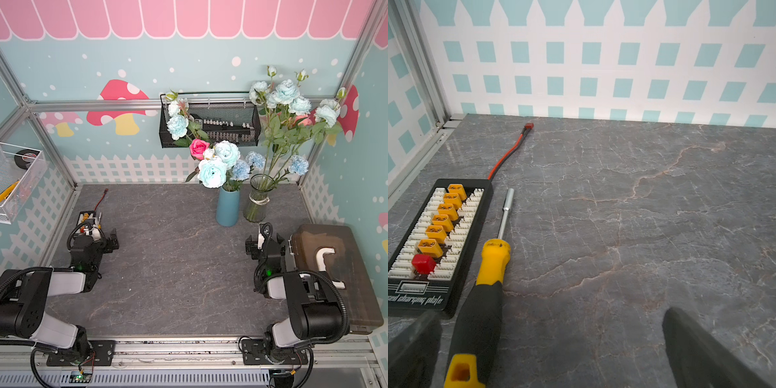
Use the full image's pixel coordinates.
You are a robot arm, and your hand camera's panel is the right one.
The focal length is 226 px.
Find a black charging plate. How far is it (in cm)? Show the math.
Pixel: (434, 244)
Endpoints: (402, 237), (471, 260)
Apparent size = sqrt((471 - 402)**2 + (260 - 237)**2) = 73 px
True size ~ 7.2 cm
Distance from the camera = focal length * true size / apparent size = 226 * 7.2 / 73 = 22.3 cm
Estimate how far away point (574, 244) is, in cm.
22.9
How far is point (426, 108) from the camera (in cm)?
43.9
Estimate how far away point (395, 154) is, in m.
0.381
